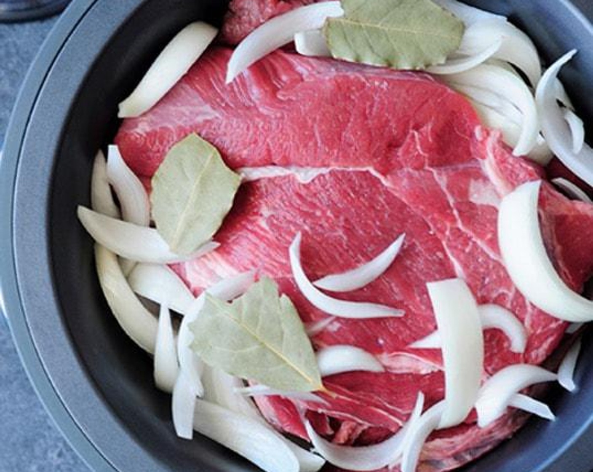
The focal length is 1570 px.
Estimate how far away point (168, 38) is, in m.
0.70
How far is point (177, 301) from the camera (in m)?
0.69
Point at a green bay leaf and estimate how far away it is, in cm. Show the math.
Position in the image: (257, 339)
Edge pixels: (201, 310), (320, 376)
Size in the image = √((320 - 201)² + (376 - 310)²) = 136 px
Physical size ≈ 5.8 cm
Distance = focal length × physical size / size in the image = 1570 × 5.8 / 136 = 67.0 cm
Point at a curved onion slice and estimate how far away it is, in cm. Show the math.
Position in the image: (458, 346)
Edge pixels: (453, 278), (463, 419)
Size in the image = √((463 - 453)² + (419 - 278)²) = 141 px
Physical size ≈ 6.1 cm
Distance = focal length × physical size / size in the image = 1570 × 6.1 / 141 = 67.9 cm
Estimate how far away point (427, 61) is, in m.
0.68
